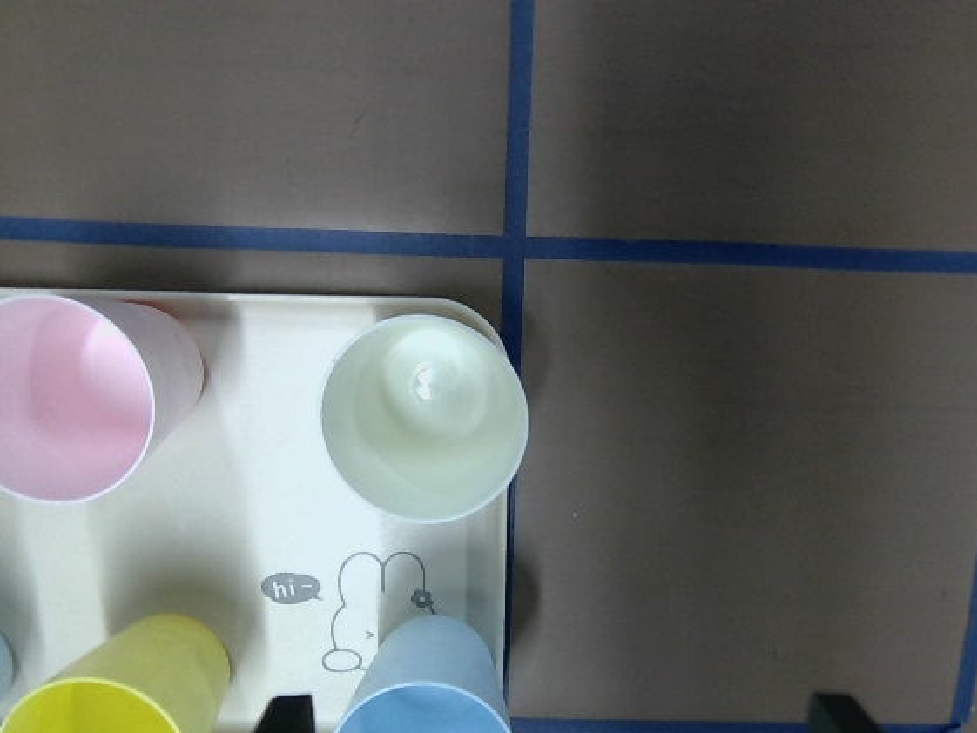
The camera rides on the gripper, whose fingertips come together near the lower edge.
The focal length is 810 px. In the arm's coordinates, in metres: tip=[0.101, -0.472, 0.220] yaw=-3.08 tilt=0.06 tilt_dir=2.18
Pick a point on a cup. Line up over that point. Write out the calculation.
Cup: at (67, 390)
Going straight down, the gripper lands at: (520, 464)
Offset right in the image ≈ -0.195 m
Offset up in the image ≈ 0.045 m
Image right, in the arm's axes = (cos(yaw), sin(yaw)) = (cos(-3.08), sin(-3.08)) = (-0.998, -0.062)
Image up, in the arm's axes = (-sin(yaw), cos(yaw)) = (0.062, -0.998)
Move = offset right × image right + offset up × image up = -0.195 × (-0.998, -0.062) + 0.045 × (0.062, -0.998) = (0.197, -0.033) m
Target = tip + move = (0.101, -0.472) + (0.197, -0.033) = (0.298, -0.505) m
Length of the move = √(0.197² + (-0.033)²) = 0.200 m
Lined up before the move (within 0.02 m)? 0.200 ≥ 0.02, so no
